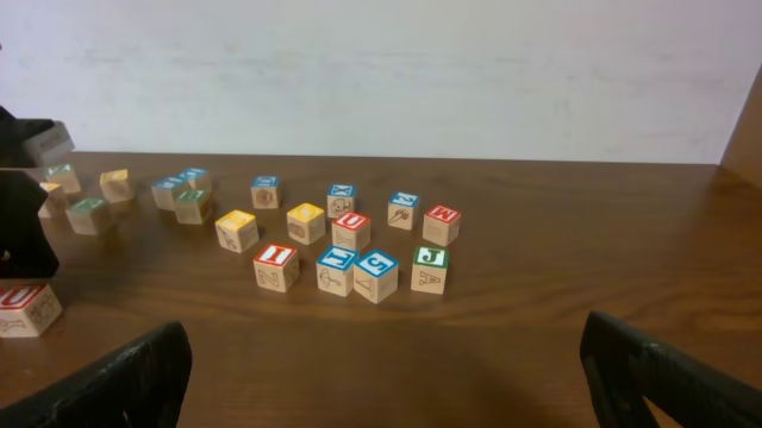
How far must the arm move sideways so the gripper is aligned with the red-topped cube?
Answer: left: 10.5 inches
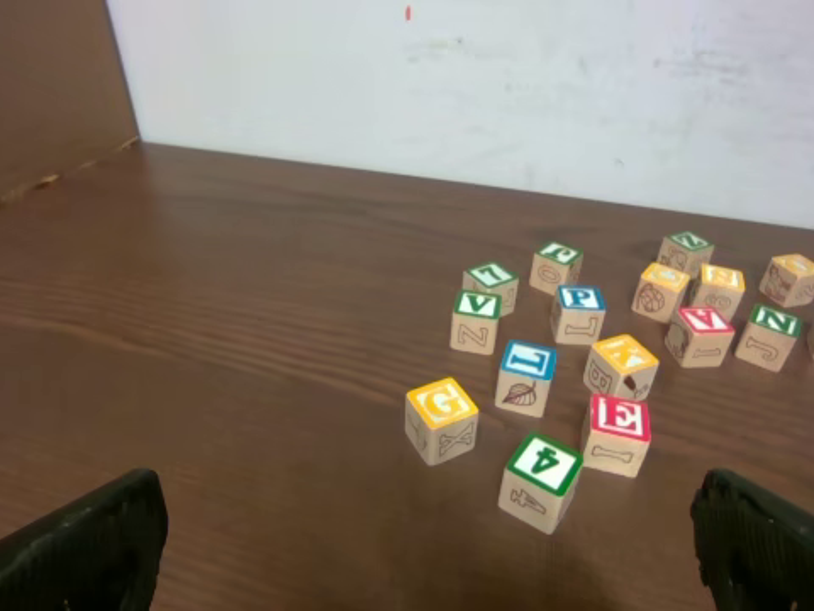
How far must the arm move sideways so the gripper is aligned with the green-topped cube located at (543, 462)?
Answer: right: 2.3 inches
